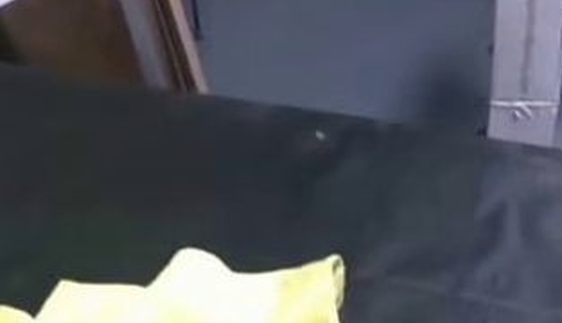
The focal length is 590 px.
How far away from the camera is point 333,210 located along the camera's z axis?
0.33 meters

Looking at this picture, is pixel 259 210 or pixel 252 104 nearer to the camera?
pixel 259 210

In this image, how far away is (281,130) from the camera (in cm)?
40.9

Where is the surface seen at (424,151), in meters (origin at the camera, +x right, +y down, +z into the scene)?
(0.090, -0.006, 0.365)

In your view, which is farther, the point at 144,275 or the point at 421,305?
the point at 144,275

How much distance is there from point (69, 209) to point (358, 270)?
187 mm

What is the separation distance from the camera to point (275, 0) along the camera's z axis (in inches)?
112.45

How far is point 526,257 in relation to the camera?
0.28 meters

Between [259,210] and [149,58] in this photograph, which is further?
[149,58]

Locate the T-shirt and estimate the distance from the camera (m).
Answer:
(239,318), 0.271 m

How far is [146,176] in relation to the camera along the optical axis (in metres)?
0.39

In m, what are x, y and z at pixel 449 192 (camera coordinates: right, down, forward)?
(0.096, 0.018, 0.329)

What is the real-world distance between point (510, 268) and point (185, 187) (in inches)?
7.82

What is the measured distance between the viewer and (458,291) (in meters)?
0.27

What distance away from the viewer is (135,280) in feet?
1.02

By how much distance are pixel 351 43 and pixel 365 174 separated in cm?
210.2

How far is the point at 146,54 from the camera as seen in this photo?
1235 millimetres

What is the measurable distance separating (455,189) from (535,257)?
66 millimetres
